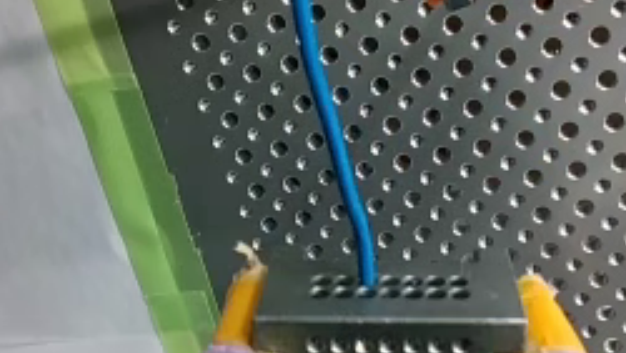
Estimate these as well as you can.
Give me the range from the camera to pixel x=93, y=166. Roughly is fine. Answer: Estimated at 42 cm.
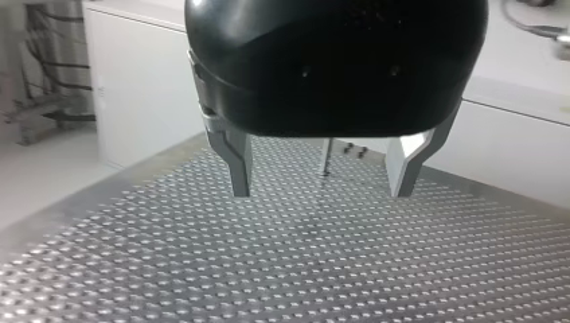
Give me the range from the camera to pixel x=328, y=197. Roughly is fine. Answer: Estimated at 63 cm.
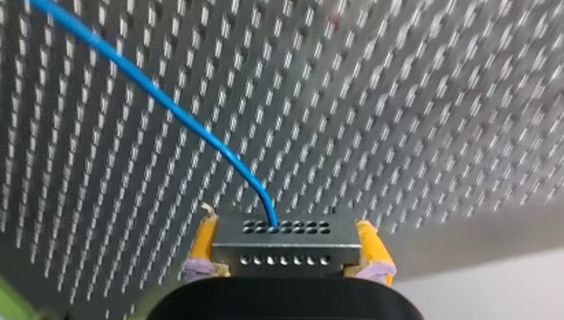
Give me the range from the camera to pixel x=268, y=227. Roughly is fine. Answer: Estimated at 12 cm.
